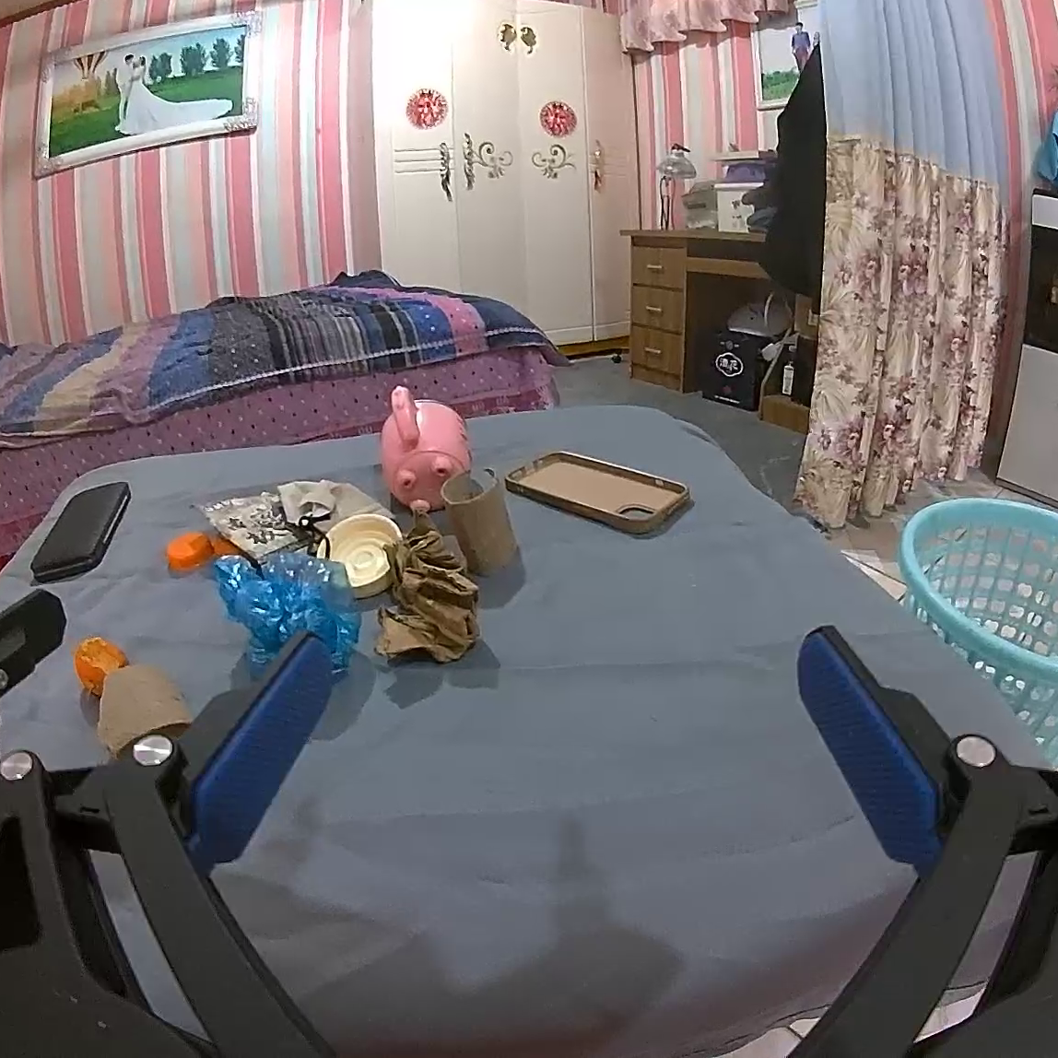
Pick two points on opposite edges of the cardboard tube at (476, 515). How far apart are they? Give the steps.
True span ~ 7.2 cm
Edge pixels: (466, 473), (491, 573)
Span in pixels = sqrt((491 - 466)**2 + (573 - 473)**2) = 103 px
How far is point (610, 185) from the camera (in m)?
3.012
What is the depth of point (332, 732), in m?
0.243
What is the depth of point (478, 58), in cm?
237.1
